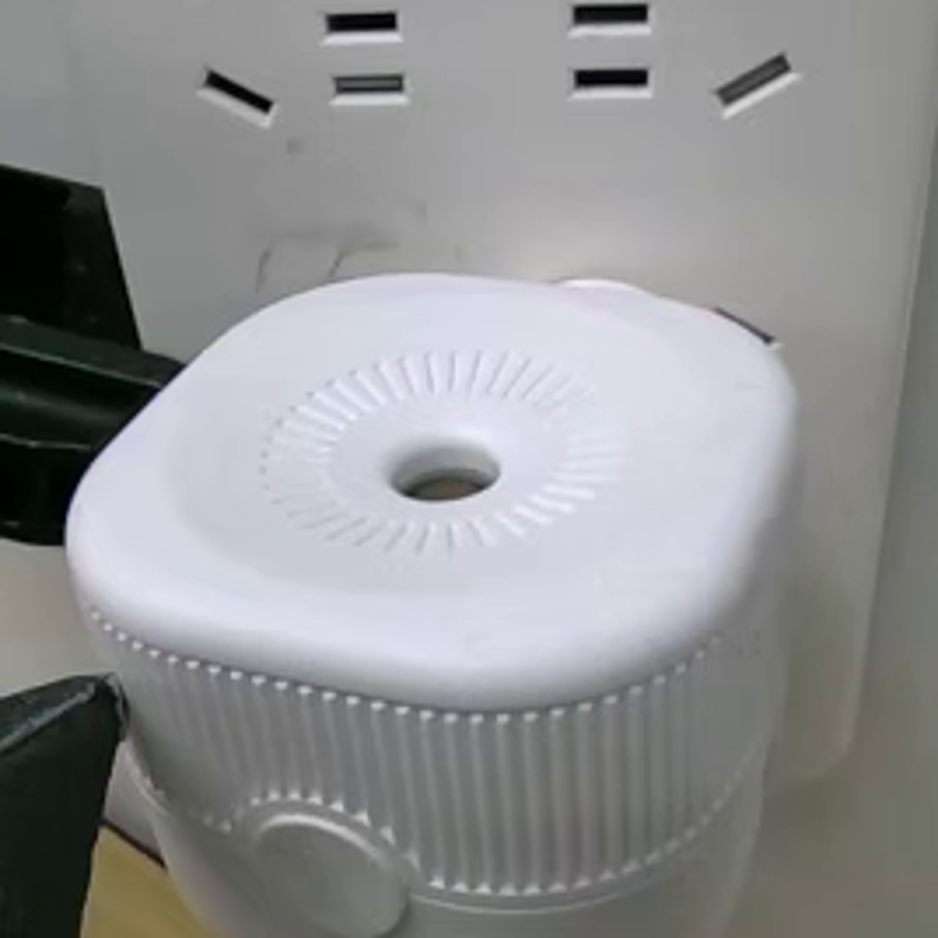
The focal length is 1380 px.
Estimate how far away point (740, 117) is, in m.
0.135
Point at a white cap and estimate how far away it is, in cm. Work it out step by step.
Pixel: (432, 558)
Edges: (98, 632), (783, 665)
Apparent size = √((783 - 98)² + (665 - 632)²) = 686 px
Real size ≈ 5.3 cm
Distance = focal length · real size / apparent size = 1380 · 5.3 / 686 = 10.7 cm
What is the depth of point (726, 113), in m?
0.135
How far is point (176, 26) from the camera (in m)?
0.143
